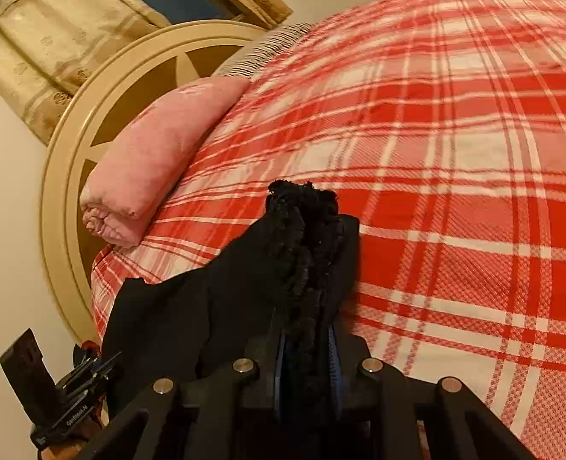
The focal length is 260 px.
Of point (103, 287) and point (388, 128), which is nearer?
point (388, 128)

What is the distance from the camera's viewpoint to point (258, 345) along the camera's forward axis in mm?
87

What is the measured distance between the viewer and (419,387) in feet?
0.206

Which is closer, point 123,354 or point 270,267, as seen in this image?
point 270,267

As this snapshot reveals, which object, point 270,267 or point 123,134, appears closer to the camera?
point 270,267

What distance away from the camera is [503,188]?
0.395 feet

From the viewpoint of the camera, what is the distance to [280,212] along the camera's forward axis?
117mm

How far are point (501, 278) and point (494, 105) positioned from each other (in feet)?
0.520

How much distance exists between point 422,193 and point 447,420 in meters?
0.149

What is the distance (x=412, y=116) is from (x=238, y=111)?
1.664 ft

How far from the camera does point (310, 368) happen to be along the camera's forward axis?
87 mm

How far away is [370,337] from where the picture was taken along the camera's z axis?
0.133m

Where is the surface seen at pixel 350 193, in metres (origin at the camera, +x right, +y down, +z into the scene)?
(0.054, -0.030, 0.205)

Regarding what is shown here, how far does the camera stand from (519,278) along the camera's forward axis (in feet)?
0.300

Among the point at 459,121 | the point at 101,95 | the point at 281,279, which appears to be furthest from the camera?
the point at 101,95

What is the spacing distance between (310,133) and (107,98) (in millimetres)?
1018

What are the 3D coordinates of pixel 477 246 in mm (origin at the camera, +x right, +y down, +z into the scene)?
(109, 8, 118)

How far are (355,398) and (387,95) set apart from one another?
29.4 cm

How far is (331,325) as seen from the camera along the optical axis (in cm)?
9.7

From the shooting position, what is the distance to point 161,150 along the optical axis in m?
0.550

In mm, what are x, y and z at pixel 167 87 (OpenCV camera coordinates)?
(-535, -648, 985)

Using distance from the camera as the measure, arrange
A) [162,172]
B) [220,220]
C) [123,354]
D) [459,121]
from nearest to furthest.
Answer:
1. [459,121]
2. [123,354]
3. [220,220]
4. [162,172]

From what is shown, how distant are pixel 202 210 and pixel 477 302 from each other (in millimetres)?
368
